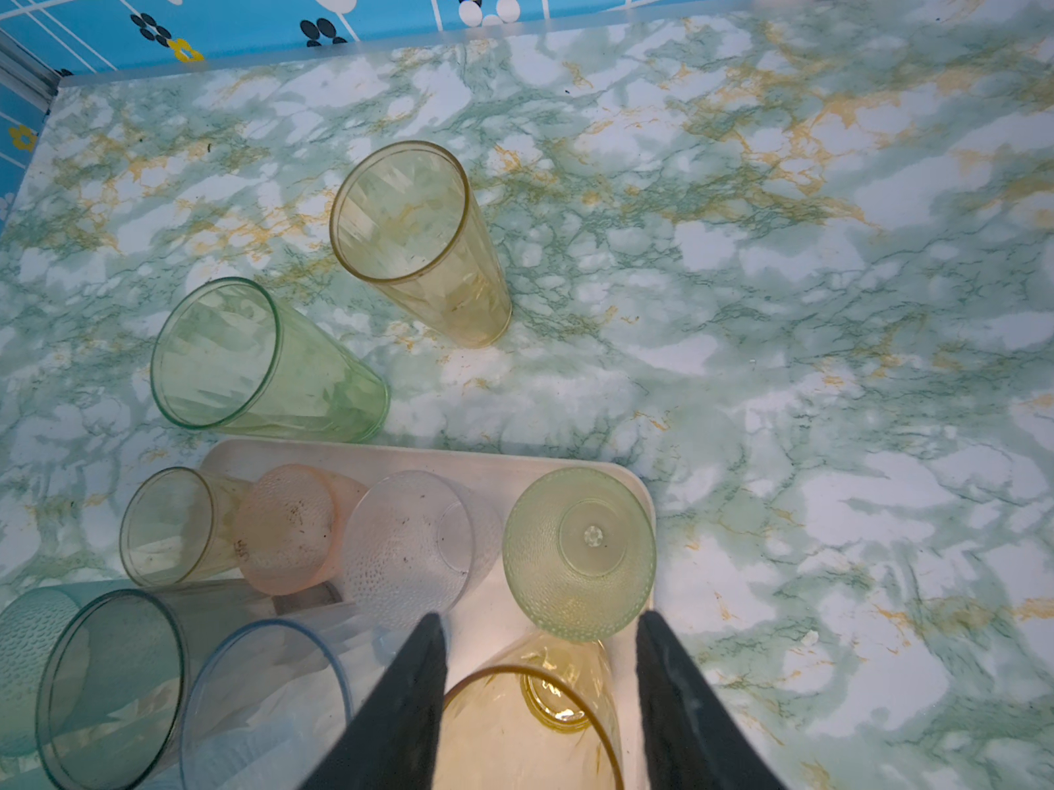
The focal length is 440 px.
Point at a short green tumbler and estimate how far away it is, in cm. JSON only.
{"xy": [303, 399], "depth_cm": 26.5}
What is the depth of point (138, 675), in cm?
22.1
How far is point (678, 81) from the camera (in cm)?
39.2
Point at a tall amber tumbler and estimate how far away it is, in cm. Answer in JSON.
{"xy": [413, 218], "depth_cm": 28.6}
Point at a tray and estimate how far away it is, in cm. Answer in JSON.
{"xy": [514, 470], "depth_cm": 33.1}
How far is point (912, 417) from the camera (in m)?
0.30
